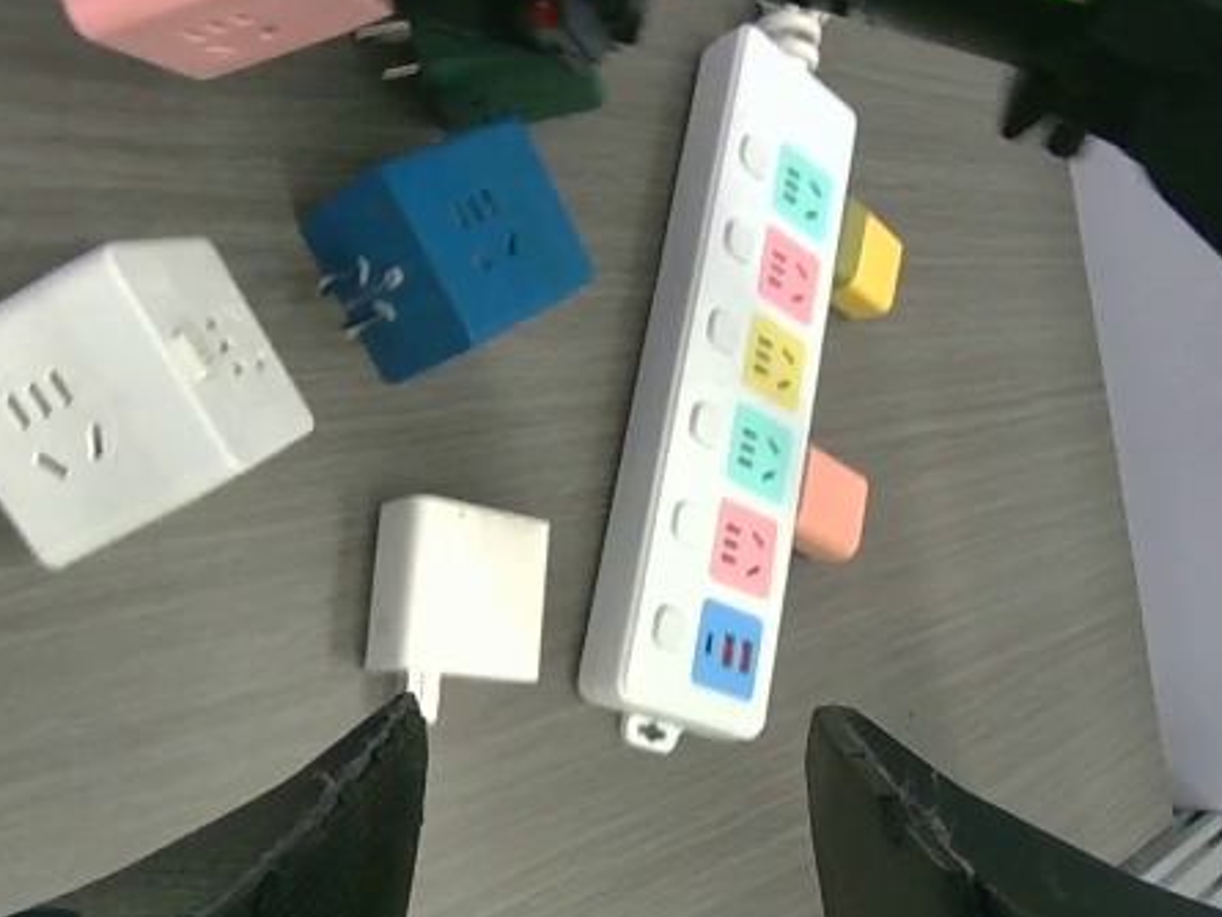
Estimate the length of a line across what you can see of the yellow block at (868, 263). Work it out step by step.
Actual size ≈ 4.6 cm
Edges: (860, 316), (876, 219)
Size in pixels = √((876 − 860)² + (316 − 219)²) = 98 px
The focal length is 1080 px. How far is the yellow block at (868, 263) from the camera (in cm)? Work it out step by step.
Depth = focal length × actual size ÷ size in pixels = 1080 × 4.6 ÷ 98 = 50.7 cm
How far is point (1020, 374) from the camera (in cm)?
64.2
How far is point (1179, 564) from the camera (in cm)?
75.7
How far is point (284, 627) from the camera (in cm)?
34.4
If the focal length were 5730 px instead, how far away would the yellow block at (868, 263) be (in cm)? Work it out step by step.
Depth = focal length × actual size ÷ size in pixels = 5730 × 4.6 ÷ 98 = 269.0 cm
